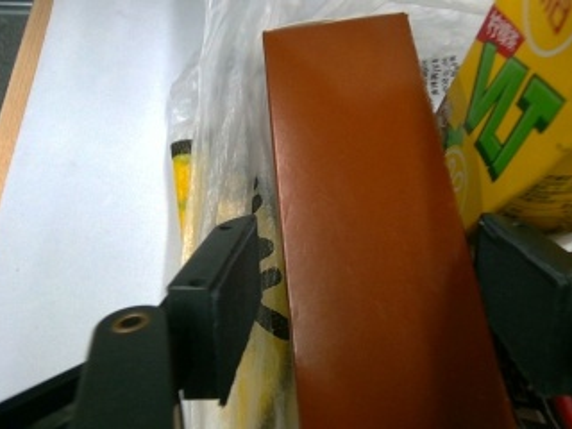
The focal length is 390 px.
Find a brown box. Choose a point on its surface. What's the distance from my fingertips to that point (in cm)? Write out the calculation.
Where the fingertips would meet: at (364, 244), depth ≈ 11.2 cm
Brown box: at (376, 233), depth ≈ 8.9 cm
Ahead = object depth − fingertip depth = 8.9 − 11.2 = -2.3 cm
Right of the fingertips ≈ 0.1 cm
Down from the fingertips ≈ -0.4 cm
Straight-line distance = √(ahead² + right² + down²) = √((-2.3)² + 0.1² + (-0.4)²) = 2.3 cm
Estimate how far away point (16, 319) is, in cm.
14.0
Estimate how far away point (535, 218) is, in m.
0.10
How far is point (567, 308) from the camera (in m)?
0.06
